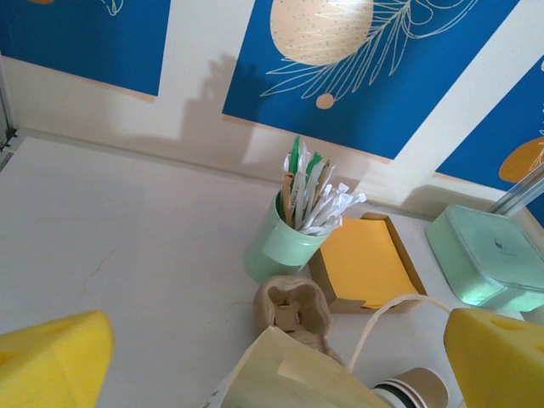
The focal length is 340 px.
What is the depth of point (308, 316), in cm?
51.2
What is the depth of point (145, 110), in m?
0.653
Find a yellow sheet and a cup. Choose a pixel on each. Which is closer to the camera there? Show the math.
Yellow sheet: at (365, 268), depth: about 64.6 cm
Cup: at (278, 250), depth: about 52.0 cm
Compare the depths: 52.0 < 64.6
Closer to the camera: cup
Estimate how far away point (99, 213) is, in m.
0.567
